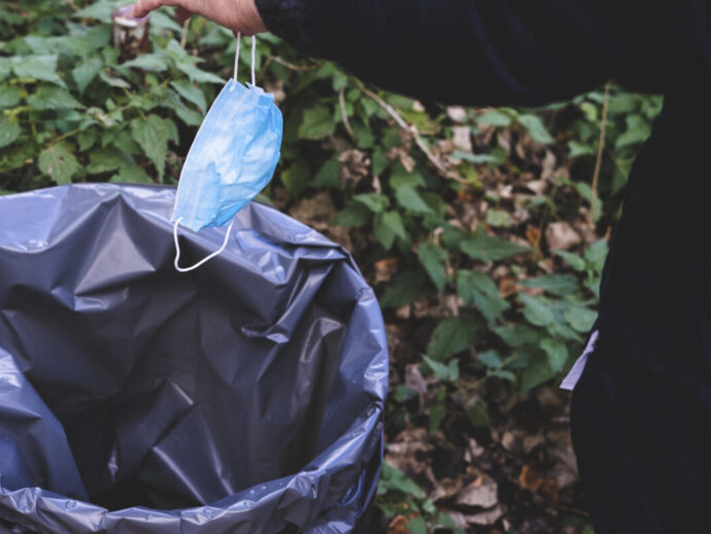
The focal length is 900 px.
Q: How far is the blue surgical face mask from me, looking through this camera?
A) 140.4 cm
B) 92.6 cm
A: B)
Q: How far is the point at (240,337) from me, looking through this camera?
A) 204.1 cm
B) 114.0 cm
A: B)
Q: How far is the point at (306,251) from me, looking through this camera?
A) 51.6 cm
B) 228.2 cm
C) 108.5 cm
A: C)
